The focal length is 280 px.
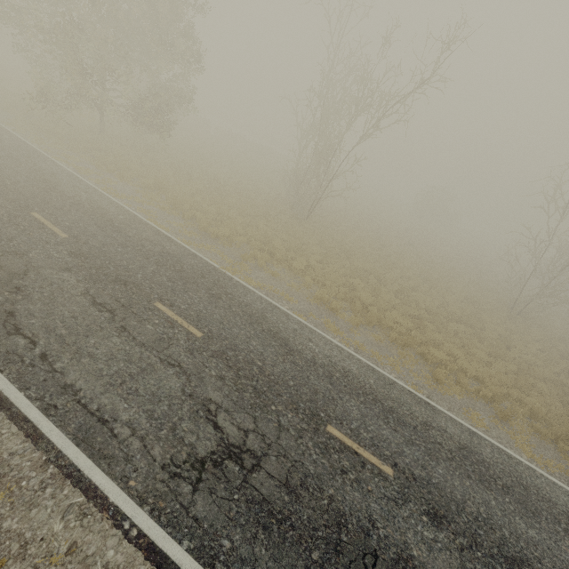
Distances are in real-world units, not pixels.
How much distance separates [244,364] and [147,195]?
11.5 meters

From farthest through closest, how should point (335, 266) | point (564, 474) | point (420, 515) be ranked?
point (335, 266)
point (564, 474)
point (420, 515)

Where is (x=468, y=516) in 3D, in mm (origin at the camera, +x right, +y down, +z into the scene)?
(4189, 5285, 6492)

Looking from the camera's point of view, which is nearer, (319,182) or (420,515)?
(420,515)

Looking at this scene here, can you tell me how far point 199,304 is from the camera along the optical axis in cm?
908

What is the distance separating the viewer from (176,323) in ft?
26.3

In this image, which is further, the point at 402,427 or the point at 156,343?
the point at 402,427

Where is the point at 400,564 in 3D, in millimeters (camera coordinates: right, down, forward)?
(2130, 5133, 5223)

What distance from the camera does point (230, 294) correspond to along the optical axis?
10.2m

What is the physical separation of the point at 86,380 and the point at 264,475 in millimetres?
4098

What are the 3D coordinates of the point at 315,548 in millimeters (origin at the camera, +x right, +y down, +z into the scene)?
(534, 4605, 4953)

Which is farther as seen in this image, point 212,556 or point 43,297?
point 43,297

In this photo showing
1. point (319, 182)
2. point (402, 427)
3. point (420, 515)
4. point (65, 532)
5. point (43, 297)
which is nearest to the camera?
point (65, 532)

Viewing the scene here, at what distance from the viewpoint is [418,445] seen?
302 inches

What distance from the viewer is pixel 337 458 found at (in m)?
6.46

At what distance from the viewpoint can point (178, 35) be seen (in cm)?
1841

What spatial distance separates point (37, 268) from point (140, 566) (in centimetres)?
745

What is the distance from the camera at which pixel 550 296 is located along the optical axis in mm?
20688

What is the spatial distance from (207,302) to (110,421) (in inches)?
175

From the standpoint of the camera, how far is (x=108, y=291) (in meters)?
8.08

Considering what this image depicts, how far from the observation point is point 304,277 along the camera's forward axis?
569 inches

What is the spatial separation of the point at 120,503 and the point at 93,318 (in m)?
4.28
